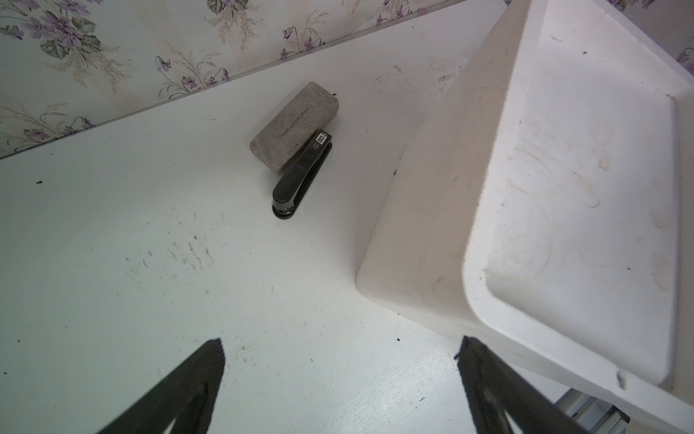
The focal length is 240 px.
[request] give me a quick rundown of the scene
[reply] A black stapler sits against a grey oblong case on a scuffed white surface, with a big white bin to the right. Wallpaper runs along the back, and two dark gripper fingers poke in at the bottom edge.
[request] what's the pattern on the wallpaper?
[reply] It has purple flowers with green leaves on a pale background.
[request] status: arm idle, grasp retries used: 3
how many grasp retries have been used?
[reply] 3 retries
[request] What's the depth to the grey oblong case at pixel x=294, y=126? (in inches) Answer in JSON.
[reply] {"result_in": 15.8}
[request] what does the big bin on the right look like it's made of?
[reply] It looks like white plastic.
[request] Is point x=568, y=112 located more distant from the camera compared to the black stapler at pixel x=300, y=177? Answer in JSON.
[reply] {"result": false}
